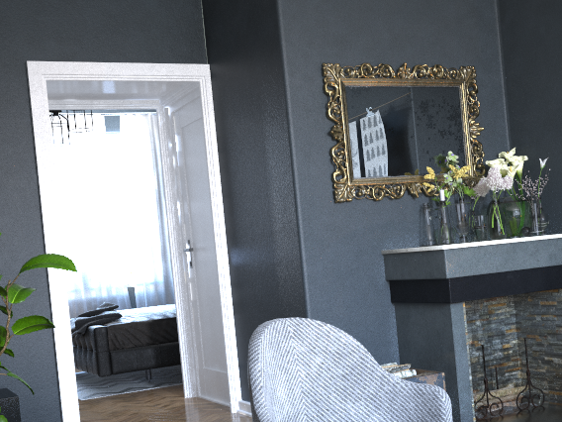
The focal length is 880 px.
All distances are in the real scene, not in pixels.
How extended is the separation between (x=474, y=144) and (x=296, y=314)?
1531 mm

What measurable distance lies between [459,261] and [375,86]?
3.86 ft

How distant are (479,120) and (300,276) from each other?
1.53 metres

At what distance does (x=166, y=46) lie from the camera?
5.75 m

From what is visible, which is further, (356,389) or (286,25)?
(286,25)

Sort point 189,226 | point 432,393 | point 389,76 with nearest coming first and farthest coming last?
point 432,393, point 389,76, point 189,226

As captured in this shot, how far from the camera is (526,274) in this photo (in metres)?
4.66

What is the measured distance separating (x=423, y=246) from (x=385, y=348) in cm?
63

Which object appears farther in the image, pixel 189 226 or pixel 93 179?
pixel 93 179

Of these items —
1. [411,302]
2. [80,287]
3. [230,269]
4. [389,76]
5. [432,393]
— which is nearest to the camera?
[432,393]

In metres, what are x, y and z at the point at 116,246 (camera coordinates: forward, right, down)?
(10.09, -1.86, 0.40)

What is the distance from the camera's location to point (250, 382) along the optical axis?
2.33m

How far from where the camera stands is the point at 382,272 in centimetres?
496

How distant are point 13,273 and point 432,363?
2494 millimetres

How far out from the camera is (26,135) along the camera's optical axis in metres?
5.34

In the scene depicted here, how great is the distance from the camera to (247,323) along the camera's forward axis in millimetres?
5525

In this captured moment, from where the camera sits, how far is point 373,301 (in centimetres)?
492

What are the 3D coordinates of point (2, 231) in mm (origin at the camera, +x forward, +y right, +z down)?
(5234, -1619, 123)

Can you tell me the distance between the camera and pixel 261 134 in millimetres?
5136

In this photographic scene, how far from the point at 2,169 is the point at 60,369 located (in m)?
1.22

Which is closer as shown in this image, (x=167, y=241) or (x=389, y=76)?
(x=389, y=76)

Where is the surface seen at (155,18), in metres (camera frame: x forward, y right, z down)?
(5.74, -0.79, -1.22)

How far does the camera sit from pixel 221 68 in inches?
222
